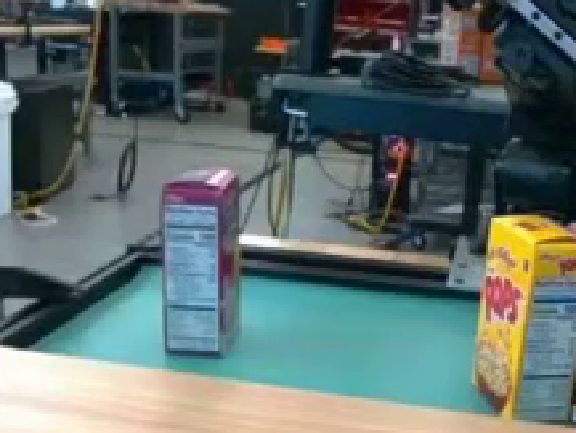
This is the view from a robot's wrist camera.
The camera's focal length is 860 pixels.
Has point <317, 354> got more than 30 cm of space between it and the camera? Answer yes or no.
yes
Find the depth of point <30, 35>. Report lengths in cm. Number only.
349.5
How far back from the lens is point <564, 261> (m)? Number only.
0.475
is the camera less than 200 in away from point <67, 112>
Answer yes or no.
yes
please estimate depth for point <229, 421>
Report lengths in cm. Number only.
42.4
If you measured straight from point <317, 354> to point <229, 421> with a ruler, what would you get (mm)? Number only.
185
